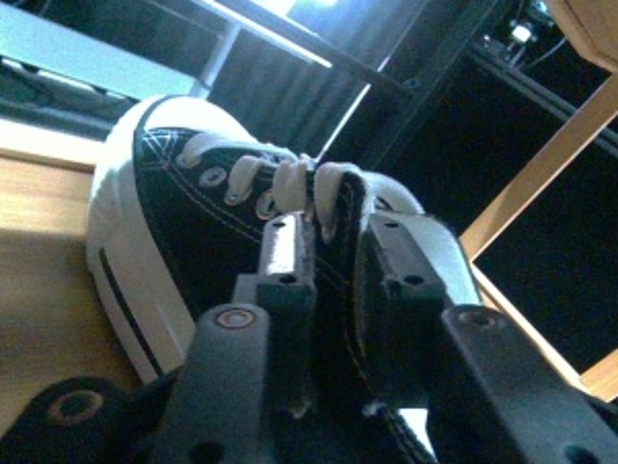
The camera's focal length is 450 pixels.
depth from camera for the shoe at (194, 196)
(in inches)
About 5.6 inches
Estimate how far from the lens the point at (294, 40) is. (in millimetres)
About 1157 millimetres
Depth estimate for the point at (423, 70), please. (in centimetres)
About 134.9 centimetres
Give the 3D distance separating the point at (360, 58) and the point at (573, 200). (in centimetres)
About 72.4 centimetres
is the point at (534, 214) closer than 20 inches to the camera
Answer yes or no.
No
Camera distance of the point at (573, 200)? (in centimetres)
About 107.1 centimetres
